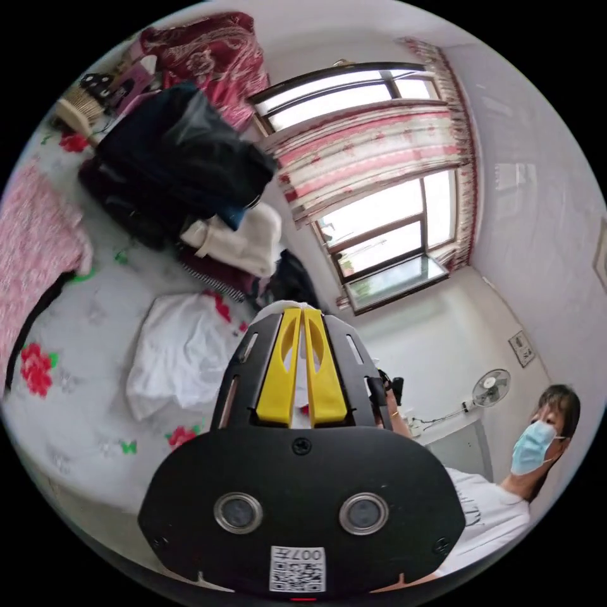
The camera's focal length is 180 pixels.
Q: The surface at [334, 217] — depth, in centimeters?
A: ~175.7 centimeters.
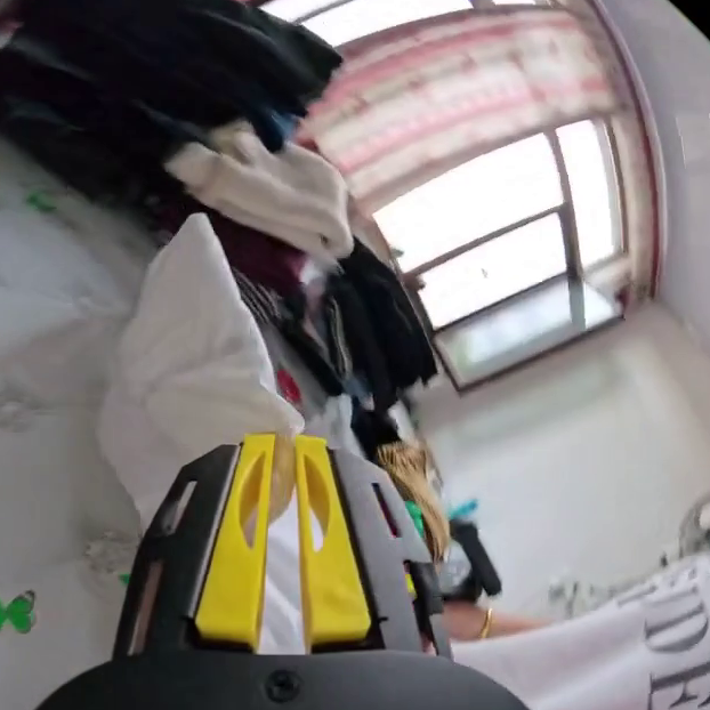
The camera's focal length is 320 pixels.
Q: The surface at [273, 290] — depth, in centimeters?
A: ~55.7 centimeters.
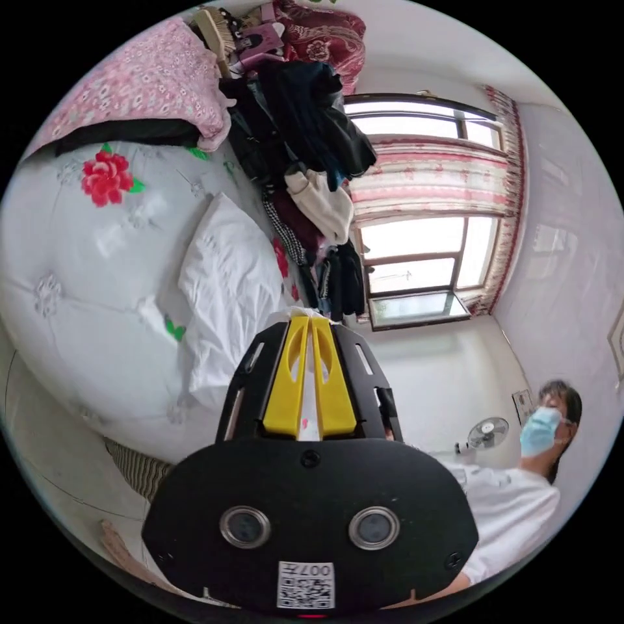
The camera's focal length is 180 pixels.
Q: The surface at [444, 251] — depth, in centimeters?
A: ~176.8 centimeters.
